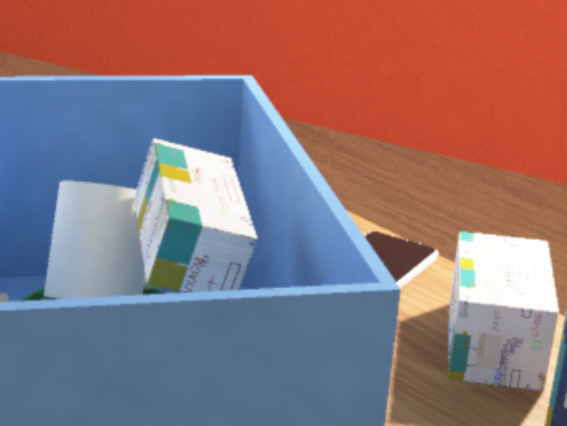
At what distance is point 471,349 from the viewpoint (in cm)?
86.2

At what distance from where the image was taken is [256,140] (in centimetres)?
91.7

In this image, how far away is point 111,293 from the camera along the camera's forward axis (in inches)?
32.21

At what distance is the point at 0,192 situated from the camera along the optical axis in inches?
37.21

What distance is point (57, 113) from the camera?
930 mm

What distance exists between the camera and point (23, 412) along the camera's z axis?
1.980 feet

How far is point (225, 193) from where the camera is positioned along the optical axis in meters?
0.767

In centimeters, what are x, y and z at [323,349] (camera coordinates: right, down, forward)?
(2.1, 7.3, 63.1)

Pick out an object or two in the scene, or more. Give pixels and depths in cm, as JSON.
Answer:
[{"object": "box", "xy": [191, 221], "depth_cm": 71.1}]

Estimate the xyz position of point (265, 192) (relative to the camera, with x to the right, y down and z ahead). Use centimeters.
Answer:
(-1.3, -1.6, 89.1)

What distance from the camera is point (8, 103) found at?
0.918 meters
